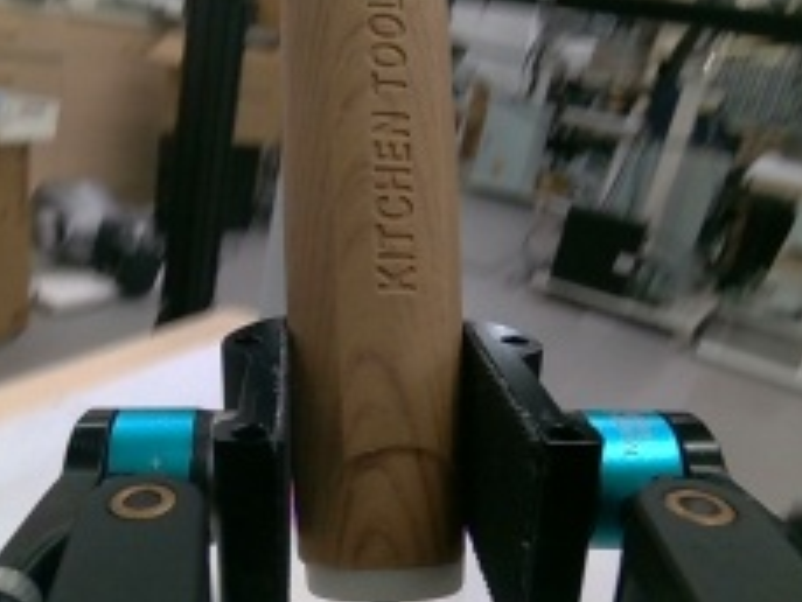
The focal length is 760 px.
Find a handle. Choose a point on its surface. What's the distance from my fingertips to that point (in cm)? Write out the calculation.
Where the fingertips would meet: pixel (370, 396), depth: about 11.2 cm
Handle: pixel (369, 120), depth: about 8.4 cm
Forward = object depth - fingertip depth = 8.4 - 11.2 = -2.8 cm
Right of the fingertips: about -0.3 cm
Down from the fingertips: about -3.2 cm
Total distance = sqrt(forward^2 + right^2 + down^2) = sqrt((-2.8)^2 + (-0.3)^2 + (-3.2)^2) = 4.3 cm
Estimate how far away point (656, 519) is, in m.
0.068
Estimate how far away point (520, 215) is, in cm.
484.3
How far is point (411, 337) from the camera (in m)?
0.086
